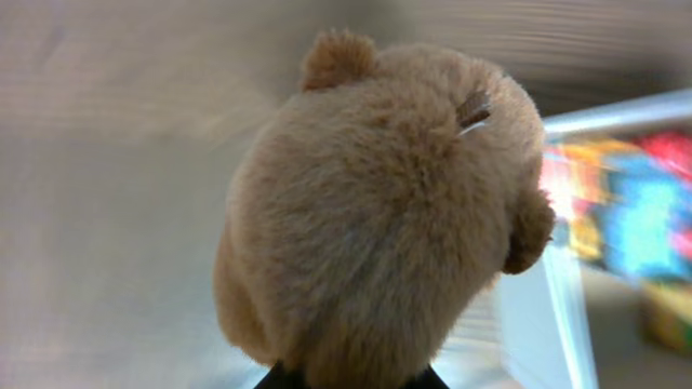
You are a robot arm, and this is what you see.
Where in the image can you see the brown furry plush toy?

377,205

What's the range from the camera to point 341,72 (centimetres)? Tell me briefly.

Point 341,72 lies at roughly 8.0 cm from the camera.

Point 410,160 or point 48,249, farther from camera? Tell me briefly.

Of the two, point 410,160 and point 48,249, the farther is point 48,249.

